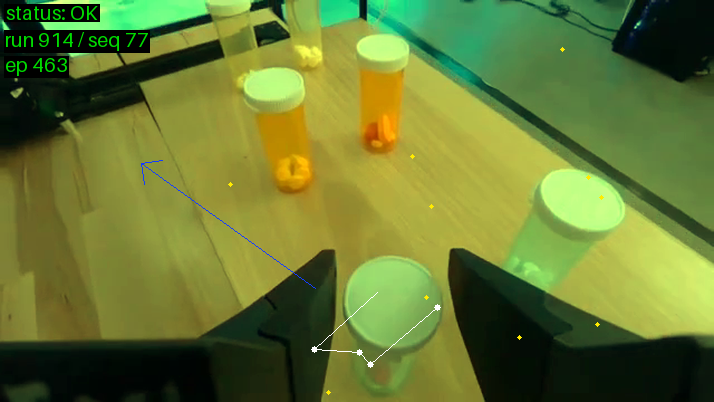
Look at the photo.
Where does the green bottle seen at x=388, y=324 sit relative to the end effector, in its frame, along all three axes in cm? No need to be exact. left by 0, down by 1 and back by 2
